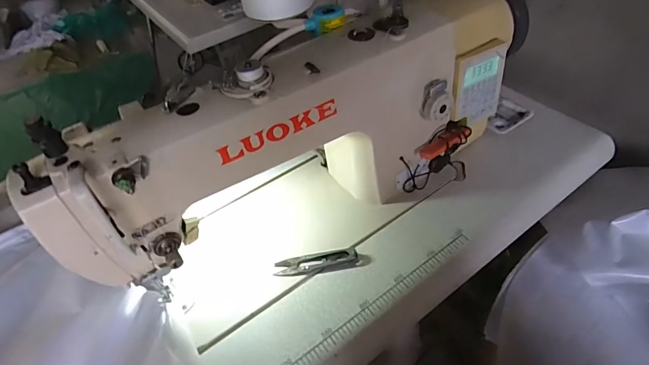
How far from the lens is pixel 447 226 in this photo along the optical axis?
0.514 metres

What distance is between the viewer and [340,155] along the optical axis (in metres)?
0.566

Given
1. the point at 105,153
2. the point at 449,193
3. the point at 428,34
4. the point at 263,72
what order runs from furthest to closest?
the point at 449,193
the point at 428,34
the point at 263,72
the point at 105,153

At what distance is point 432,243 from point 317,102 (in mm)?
230

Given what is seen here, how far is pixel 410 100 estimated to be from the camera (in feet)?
1.574

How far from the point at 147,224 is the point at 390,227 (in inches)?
11.21

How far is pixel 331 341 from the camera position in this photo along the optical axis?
0.434 meters

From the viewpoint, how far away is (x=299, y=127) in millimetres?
406

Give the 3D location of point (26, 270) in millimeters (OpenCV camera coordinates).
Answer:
(-374, 110, 546)

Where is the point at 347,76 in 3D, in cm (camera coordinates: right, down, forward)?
(2.4, -10.9, 40.8)

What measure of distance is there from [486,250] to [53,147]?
46.5 cm

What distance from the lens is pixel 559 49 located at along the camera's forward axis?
828 millimetres

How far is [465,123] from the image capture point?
1.789 feet

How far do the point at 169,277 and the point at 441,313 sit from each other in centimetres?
84.8

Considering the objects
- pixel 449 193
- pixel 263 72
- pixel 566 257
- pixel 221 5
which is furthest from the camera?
pixel 221 5

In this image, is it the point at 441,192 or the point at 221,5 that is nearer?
the point at 441,192

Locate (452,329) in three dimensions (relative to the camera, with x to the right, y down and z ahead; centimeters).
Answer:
(35.7, 40.9, 111.5)

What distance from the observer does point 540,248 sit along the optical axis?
2.178 feet

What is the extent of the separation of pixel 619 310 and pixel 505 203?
9.72 inches

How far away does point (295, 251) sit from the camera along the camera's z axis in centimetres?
55.3

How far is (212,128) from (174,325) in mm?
225

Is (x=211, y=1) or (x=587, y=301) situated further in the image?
(x=211, y=1)

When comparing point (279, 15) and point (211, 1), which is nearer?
point (279, 15)
